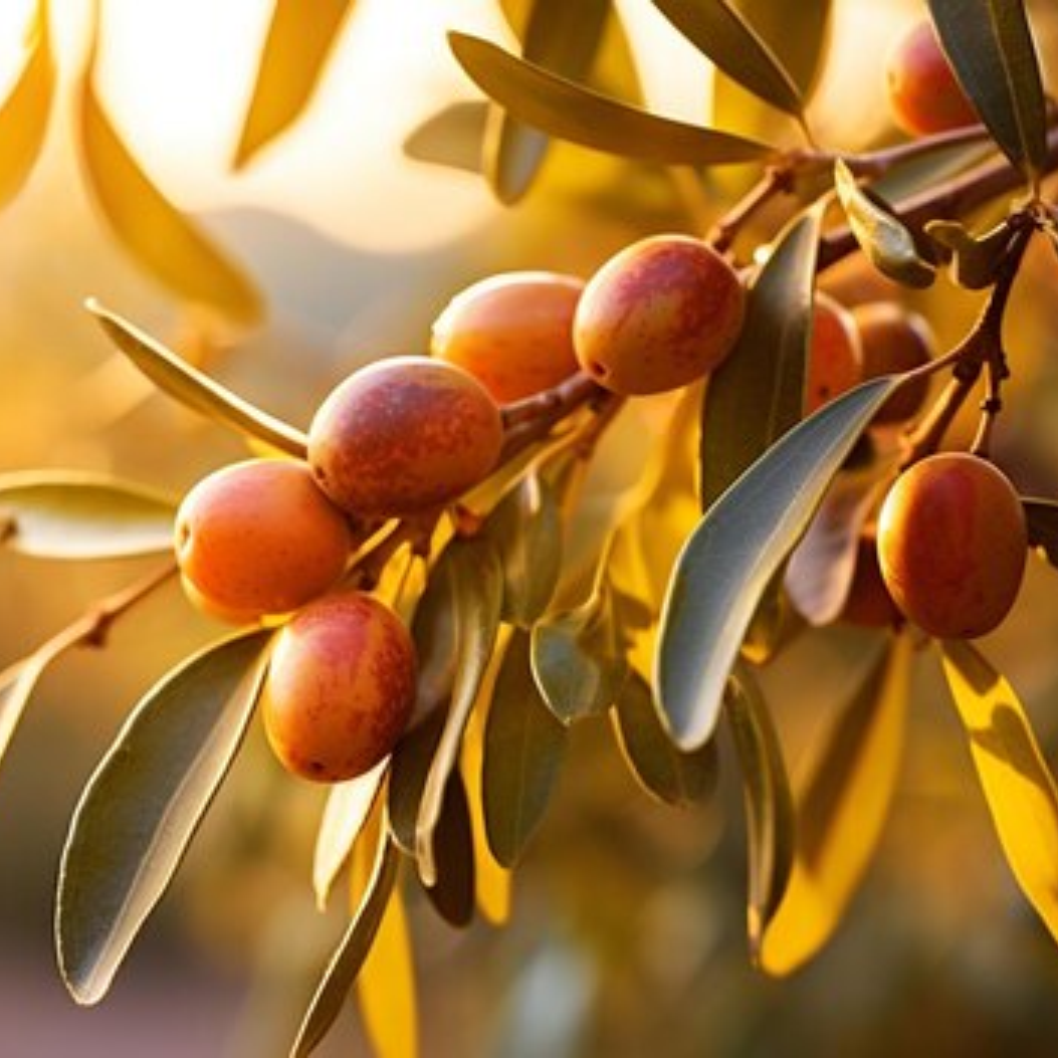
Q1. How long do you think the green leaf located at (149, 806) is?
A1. 46 mm.

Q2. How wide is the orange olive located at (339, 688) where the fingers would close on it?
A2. 16 mm.

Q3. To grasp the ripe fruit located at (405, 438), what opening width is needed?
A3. 18 mm.

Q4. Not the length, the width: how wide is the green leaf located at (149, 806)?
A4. 13 mm.

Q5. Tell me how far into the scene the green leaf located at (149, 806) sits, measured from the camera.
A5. 346 mm.

